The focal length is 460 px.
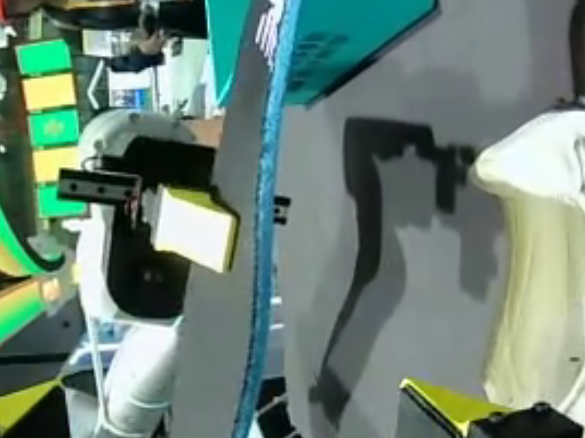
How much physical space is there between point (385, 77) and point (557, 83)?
0.234m

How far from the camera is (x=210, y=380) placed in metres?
0.163

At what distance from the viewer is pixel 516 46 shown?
0.934 feet

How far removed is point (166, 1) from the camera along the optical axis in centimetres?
136.7

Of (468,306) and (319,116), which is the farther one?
(319,116)

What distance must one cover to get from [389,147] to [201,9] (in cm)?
120.8

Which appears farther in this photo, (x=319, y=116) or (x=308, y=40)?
(x=319, y=116)

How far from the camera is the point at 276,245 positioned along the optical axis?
3.153ft

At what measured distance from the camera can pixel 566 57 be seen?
243 millimetres

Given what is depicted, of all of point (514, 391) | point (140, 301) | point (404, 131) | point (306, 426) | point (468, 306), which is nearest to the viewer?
point (514, 391)

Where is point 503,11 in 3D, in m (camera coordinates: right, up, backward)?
(0.157, 0.149, -0.288)

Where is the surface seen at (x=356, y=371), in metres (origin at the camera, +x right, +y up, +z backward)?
(0.092, -0.209, -0.611)

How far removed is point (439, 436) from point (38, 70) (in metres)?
7.995

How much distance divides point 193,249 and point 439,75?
298 mm

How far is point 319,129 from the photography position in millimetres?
666

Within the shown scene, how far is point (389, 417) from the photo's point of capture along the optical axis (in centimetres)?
52.3

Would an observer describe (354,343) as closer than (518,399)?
No

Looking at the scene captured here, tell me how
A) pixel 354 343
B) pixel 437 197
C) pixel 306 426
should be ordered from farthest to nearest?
1. pixel 306 426
2. pixel 354 343
3. pixel 437 197

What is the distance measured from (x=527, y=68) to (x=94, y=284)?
12.77 inches

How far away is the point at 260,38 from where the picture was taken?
0.519 ft

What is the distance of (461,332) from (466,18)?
0.265m

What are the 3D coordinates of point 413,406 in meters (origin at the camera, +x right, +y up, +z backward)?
(0.031, -0.046, -0.105)

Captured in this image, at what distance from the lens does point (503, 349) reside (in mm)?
206
